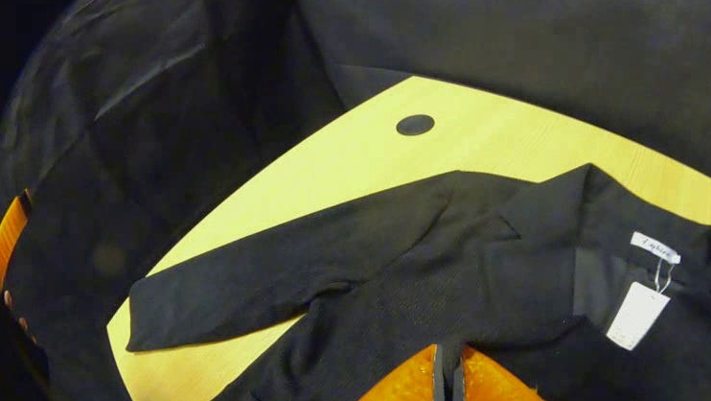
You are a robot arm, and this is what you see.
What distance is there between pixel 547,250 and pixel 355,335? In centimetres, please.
17.9
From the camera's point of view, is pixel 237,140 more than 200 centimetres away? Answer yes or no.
No
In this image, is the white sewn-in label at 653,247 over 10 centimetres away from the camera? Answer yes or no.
Yes
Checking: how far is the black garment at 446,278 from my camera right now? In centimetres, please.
24.0
